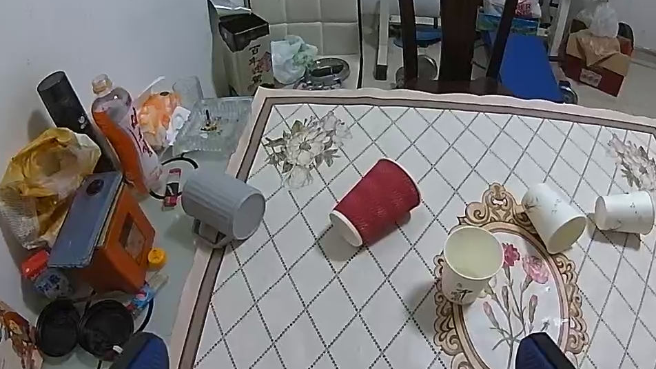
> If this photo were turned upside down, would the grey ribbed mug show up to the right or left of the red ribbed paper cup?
right
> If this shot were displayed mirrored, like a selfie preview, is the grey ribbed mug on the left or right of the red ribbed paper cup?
right
